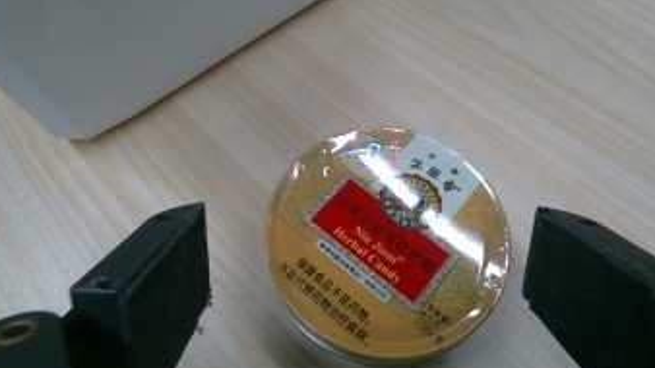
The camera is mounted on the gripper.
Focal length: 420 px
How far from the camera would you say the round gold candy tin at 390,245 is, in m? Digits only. 0.114
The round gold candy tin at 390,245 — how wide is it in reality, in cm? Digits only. 6.5
